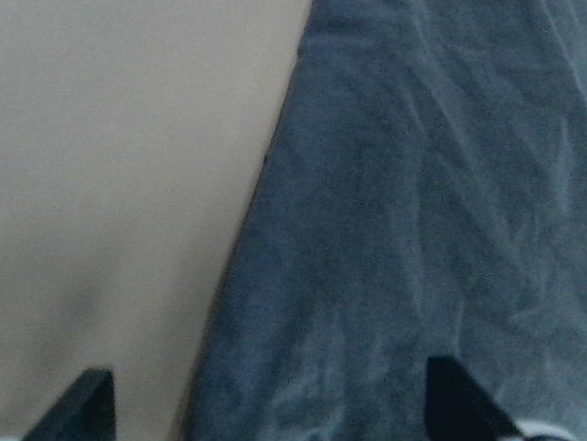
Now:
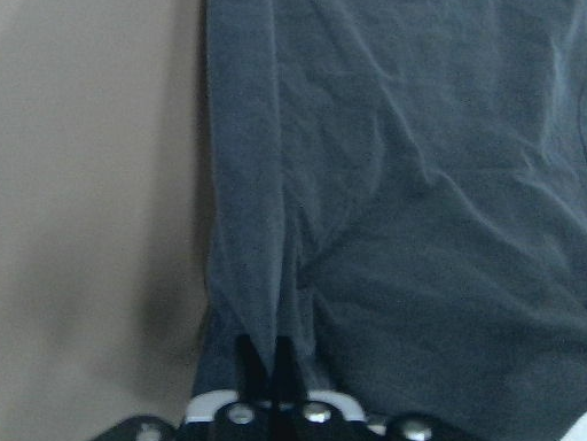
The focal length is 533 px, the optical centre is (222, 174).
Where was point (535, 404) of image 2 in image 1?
out of view
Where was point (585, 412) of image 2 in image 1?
out of view
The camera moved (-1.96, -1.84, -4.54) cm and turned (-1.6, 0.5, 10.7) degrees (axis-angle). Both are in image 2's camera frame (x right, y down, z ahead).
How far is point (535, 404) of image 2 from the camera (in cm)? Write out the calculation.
Match in image 1: out of view, so can't triangulate
Depth by eye: about 21.4 cm
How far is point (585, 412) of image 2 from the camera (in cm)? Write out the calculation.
Match in image 1: out of view, so can't triangulate
Depth by eye: about 22.7 cm
